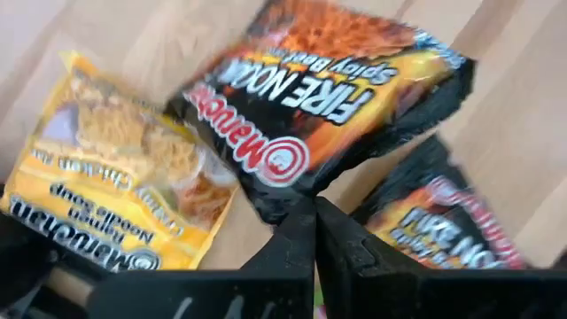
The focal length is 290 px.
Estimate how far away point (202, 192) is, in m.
0.19
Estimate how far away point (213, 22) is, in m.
0.20
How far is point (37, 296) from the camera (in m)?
0.21
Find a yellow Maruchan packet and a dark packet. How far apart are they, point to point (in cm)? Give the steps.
Yellow Maruchan packet: pixel (120, 187), depth ≈ 18.4 cm
Dark packet: pixel (423, 212), depth ≈ 19.5 cm
Gap in the image plane ≈ 20.1 cm
Depth gap = 19.5 − 18.4 = 1.1 cm
Total distance = √(gap in the image plane² + depth gap²) = √(20.1² + 1.1²) = 20.1 cm
